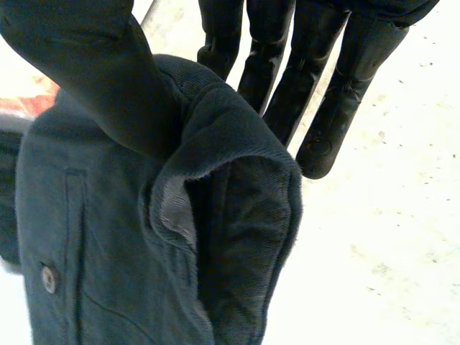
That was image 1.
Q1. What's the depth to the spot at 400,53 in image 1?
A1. approximately 24.6 in

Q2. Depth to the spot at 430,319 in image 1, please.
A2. approximately 24.0 in

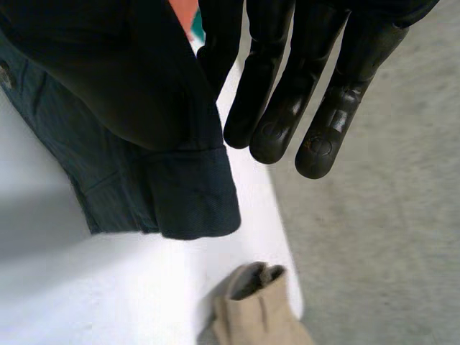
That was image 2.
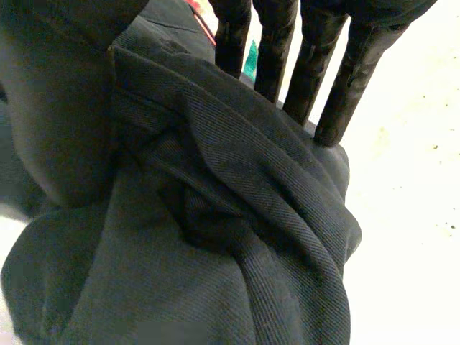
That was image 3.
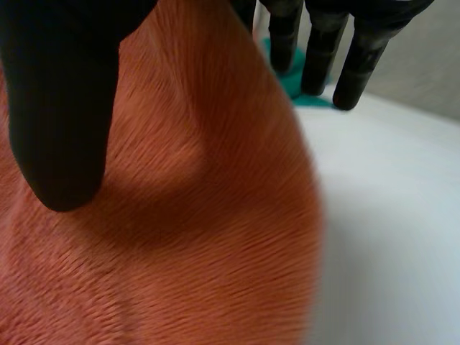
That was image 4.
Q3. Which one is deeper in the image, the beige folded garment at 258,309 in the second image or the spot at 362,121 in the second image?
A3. the spot at 362,121 in the second image

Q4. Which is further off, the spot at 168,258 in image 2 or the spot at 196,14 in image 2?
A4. the spot at 196,14 in image 2

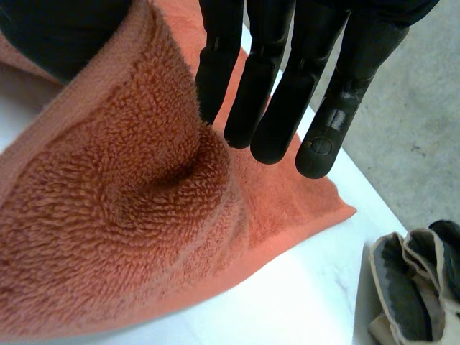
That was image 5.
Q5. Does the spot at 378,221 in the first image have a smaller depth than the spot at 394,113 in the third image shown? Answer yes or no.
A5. no

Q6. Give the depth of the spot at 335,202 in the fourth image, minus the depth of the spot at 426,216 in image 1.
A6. -15.0 in

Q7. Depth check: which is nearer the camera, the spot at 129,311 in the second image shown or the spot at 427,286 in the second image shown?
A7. the spot at 129,311 in the second image shown

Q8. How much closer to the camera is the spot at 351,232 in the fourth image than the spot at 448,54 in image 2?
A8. 15.7 in

